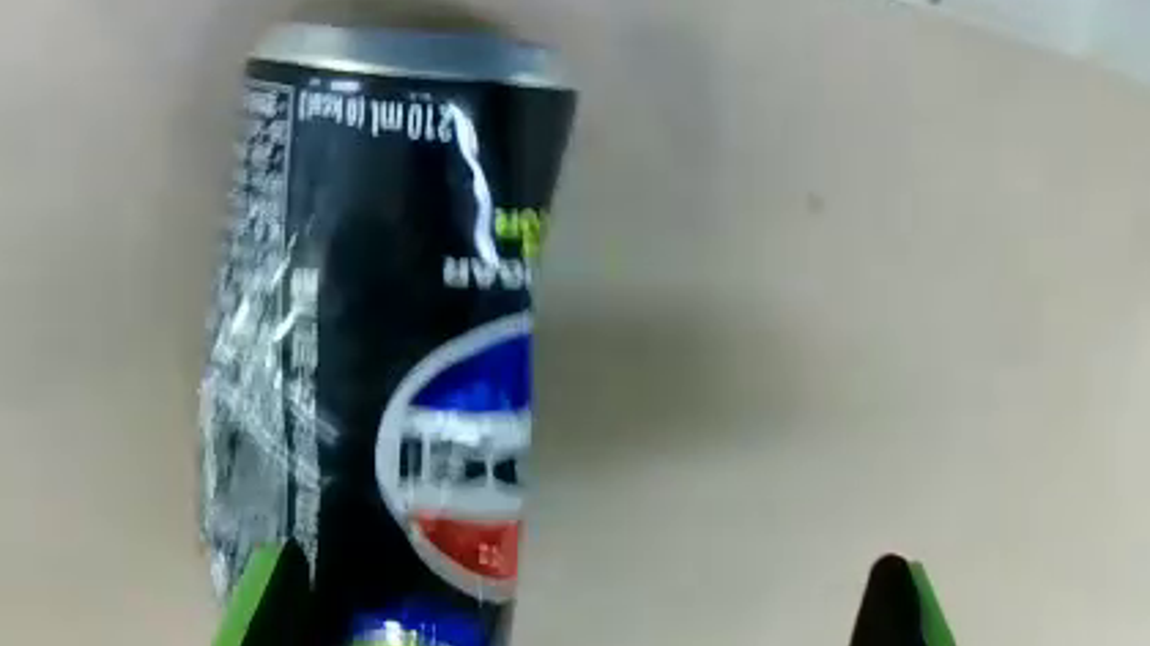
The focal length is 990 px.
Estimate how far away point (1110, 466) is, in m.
0.292
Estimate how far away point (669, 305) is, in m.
0.217
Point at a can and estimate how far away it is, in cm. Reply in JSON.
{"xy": [398, 151], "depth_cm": 13.6}
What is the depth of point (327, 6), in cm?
17.8
